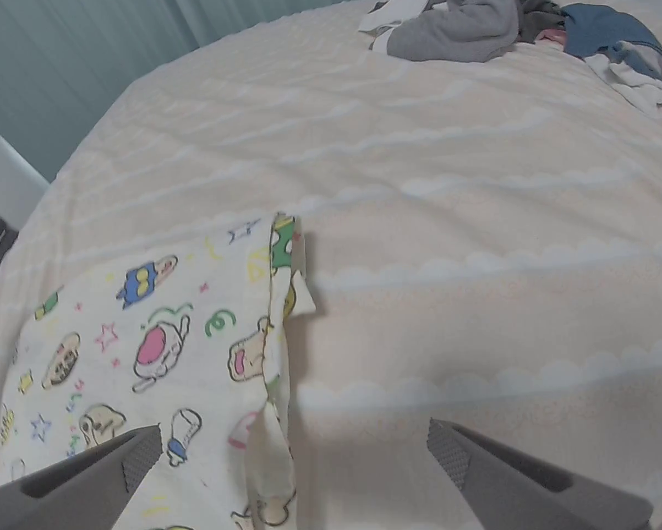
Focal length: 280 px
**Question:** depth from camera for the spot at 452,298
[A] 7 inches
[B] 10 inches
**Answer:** [A] 7 inches

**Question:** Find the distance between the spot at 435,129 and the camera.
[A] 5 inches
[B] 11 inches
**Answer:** [B] 11 inches

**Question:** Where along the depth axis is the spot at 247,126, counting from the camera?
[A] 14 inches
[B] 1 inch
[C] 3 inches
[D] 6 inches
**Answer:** [A] 14 inches

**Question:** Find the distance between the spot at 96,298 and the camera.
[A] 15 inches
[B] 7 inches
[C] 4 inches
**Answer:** [B] 7 inches

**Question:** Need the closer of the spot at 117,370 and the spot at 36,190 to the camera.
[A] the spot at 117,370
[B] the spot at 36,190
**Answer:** [A] the spot at 117,370

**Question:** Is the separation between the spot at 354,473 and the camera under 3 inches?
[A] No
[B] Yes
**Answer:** [A] No

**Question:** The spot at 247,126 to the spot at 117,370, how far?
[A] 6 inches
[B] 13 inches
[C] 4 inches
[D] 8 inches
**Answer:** [B] 13 inches

